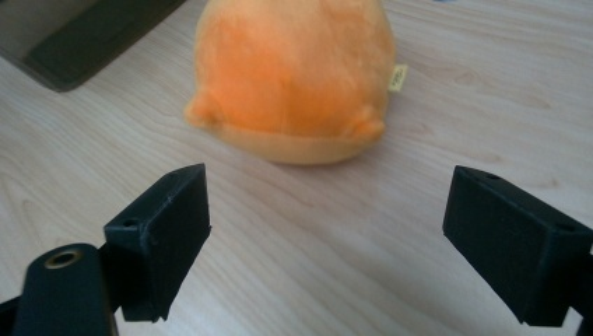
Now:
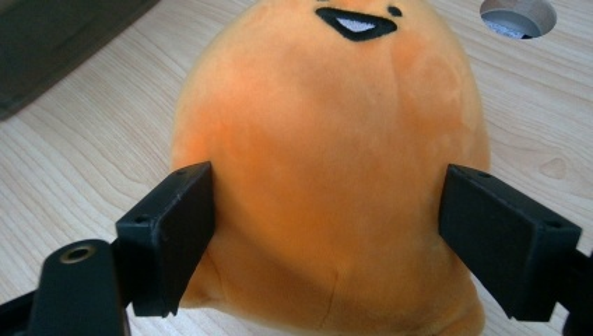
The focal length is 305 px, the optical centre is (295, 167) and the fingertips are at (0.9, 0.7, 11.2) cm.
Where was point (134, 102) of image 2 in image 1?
[166, 68]
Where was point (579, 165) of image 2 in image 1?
[483, 75]
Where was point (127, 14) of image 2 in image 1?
[160, 13]
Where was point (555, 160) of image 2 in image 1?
[466, 74]
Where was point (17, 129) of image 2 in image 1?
[83, 93]
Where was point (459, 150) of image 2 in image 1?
[362, 33]
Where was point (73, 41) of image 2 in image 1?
[121, 34]
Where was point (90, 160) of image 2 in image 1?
[135, 106]
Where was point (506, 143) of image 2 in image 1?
[432, 67]
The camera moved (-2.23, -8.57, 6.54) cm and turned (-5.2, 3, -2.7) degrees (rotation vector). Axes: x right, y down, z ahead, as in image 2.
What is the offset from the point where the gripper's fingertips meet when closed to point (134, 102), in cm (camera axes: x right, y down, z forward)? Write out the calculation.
In image 1: (166, 68)
Lens distortion: small
Corrected for the turn = (166, 68) rotated by (5.2, -3, 2.7) degrees = (147, 27)
Disparity in y = 27 − 102 = -75 px
Pixels from centre = 27 − 167 = -140 px
Depth = (focal length × move down − pixels from centre × move ahead) ÷ disparity = (305 × (-8.57) − (-140) × 6.54) ÷ (-75) = (-2613.85 − (-915.6)) ÷ (-75) = -1698.25 ÷ (-75) = 22.6 cm
Right of the camera = (x − centre x) × depth ÷ focal length = (134 − 295) × 22.6 ÷ 305 = -11.9 cm
Down from the camera = (y − centre y) × depth ÷ focal length = (102 − 167) × 22.6 ÷ 305 = -4.8 cm
From the fingertips = (right, down, depth) − fingertips = (-11.9, -4.8, 22.6) − (0.9, 0.7, 11.2) = (-12.8, -5.5, 11.4) cm
Between the fingers? no
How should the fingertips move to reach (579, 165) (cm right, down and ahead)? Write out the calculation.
In image 1: (483, 75)
Lens distortion: small
Corrected for the turn = (483, 75) rotated by (5.2, -3, 2.7) degrees = (472, 56)
Disparity in y = 56 − 165 = -109 px
Pixels from centre = 56 − 167 = -111 px
Depth = (focal length × move down − pixels from centre × move ahead) ÷ disparity = (305 × (-8.57) − (-111) × 6.54) ÷ (-109) = (-2613.85 − (-725.94)) ÷ (-109) = -1887.91 ÷ (-109) = 17.3 cm
Right of the camera ≈ 16.3 cm
Down from the camera ≈ -0.1 cm
From the fingertips = (right, down, depth) − fingertips = (16.3, -0.1, 17.3) − (0.9, 0.7, 11.2) = (15.4, -0.8, 6.1) cm
Between the fingers? no
